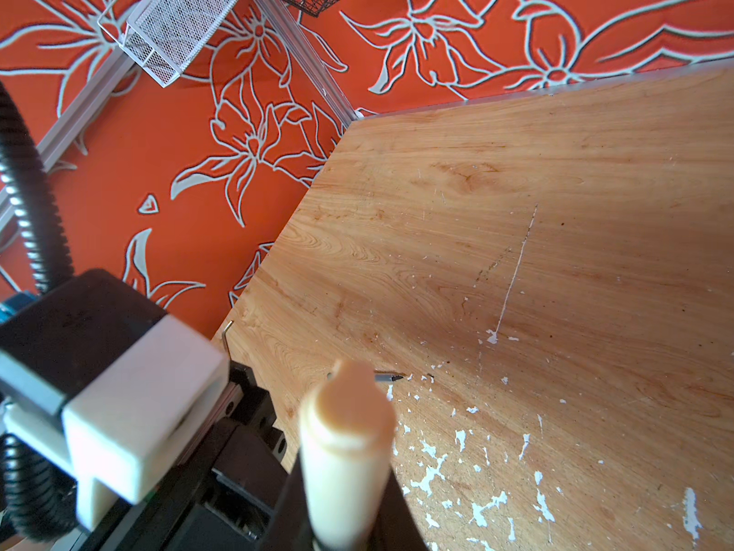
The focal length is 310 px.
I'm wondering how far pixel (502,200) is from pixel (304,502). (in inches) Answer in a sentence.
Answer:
The segment joining pixel (304,502) and pixel (502,200) has a length of 17.8 inches.
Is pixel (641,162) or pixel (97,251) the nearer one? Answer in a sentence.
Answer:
Looking at pixel (641,162) and pixel (97,251), the camera sits closer to pixel (641,162).
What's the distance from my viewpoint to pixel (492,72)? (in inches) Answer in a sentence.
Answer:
Looking through the camera, pixel (492,72) is about 21.5 inches away.
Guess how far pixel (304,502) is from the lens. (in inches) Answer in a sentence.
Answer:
The distance from the camera to pixel (304,502) is 2.6 inches.
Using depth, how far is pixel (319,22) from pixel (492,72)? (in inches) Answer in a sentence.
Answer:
Pixel (319,22) and pixel (492,72) sit about 15.0 inches from each other.
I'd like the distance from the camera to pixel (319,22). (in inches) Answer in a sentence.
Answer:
The depth of pixel (319,22) is 25.6 inches.
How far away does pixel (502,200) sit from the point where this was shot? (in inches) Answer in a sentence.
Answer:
The distance from the camera to pixel (502,200) is 17.5 inches.
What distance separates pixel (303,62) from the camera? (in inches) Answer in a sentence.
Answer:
Pixel (303,62) lies at roughly 29.1 inches from the camera.
